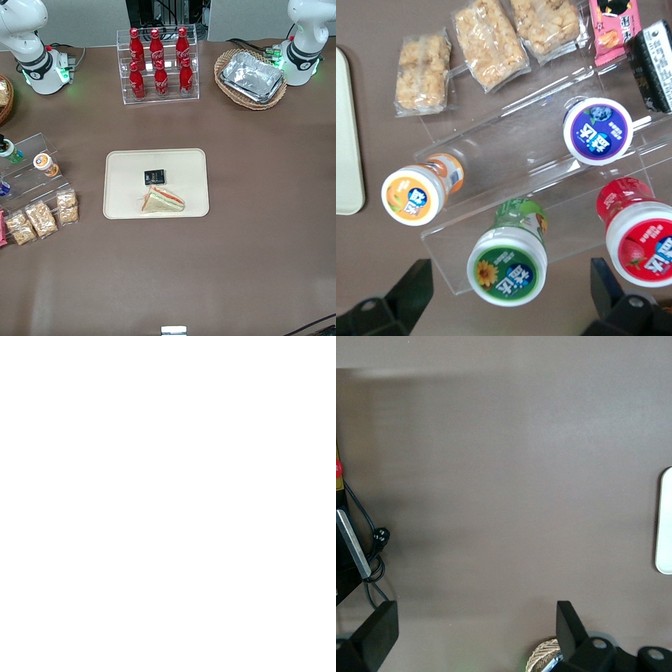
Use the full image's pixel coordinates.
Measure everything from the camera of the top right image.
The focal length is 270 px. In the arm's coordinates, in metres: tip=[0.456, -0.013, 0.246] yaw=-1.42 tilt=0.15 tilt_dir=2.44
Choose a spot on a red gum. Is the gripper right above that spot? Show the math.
Red gum: pixel (647, 234)
Going straight down, the gripper lands at: (522, 235)
Error right in the picture ≈ 0.081 m
Error up in the picture ≈ 0.007 m
Picture right, in the arm's axes = (cos(yaw), sin(yaw)) = (cos(-1.42), sin(-1.42)) = (0.150, -0.989)
Picture up, in the arm's axes = (-sin(yaw), cos(yaw)) = (0.989, 0.150)
Move = error right · picture right + error up · picture up = 0.081 · (0.150, -0.989) + 0.007 · (0.989, 0.150) = (0.019, -0.079) m
Goal = tip + move = (0.456, -0.013) + (0.019, -0.079) = (0.475, -0.092) m
Distance to move = √(0.019² + (-0.079)²) = 0.081 m
Lined up (within 0.02 m)? 0.081 ≥ 0.02, so no
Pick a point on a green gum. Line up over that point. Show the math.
Green gum: pixel (508, 261)
Going straight down, the gripper lands at: (522, 235)
Error right in the picture ≈ -0.008 m
Error up in the picture ≈ -0.015 m
Picture right, in the arm's axes = (cos(yaw), sin(yaw)) = (cos(-1.42), sin(-1.42)) = (0.150, -0.989)
Picture up, in the arm's axes = (-sin(yaw), cos(yaw)) = (0.989, 0.150)
Move = error right · picture right + error up · picture up = -0.008 · (0.150, -0.989) + (-0.015) · (0.989, 0.150) = (-0.016, 0.006) m
Goal = tip + move = (0.456, -0.013) + (-0.016, 0.006) = (0.440, -0.007) m
Distance to move = √((-0.016)² + 0.006²) = 0.017 m
Lined up before the move (within 0.02 m)? 0.017 < 0.02, so yes
